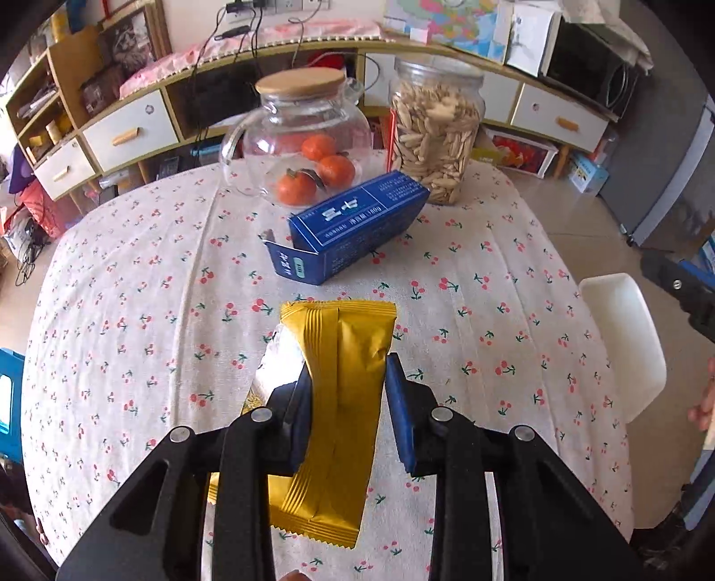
[INFO] depth order the spot at (x=353, y=482) vs the spot at (x=539, y=367) - farther: The spot at (x=539, y=367).
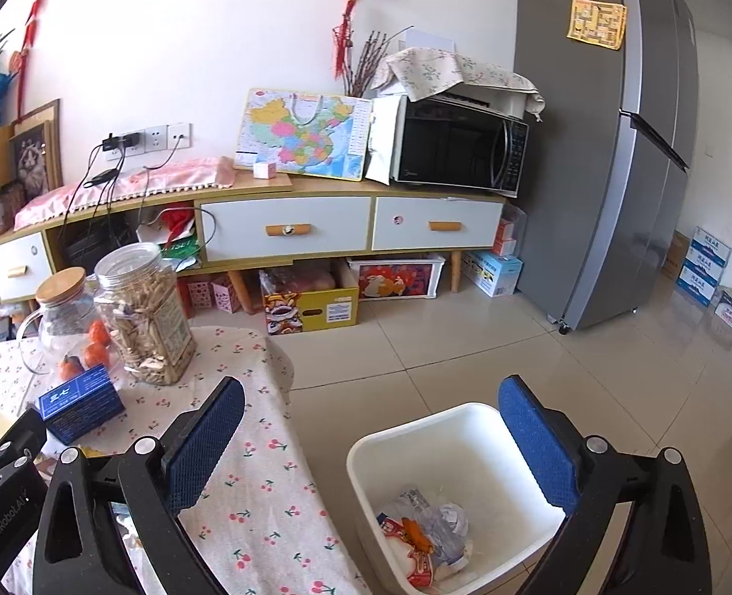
[INFO] depth order the spot at (x=590, y=440) vs the spot at (x=400, y=183) - farther: The spot at (x=400, y=183).
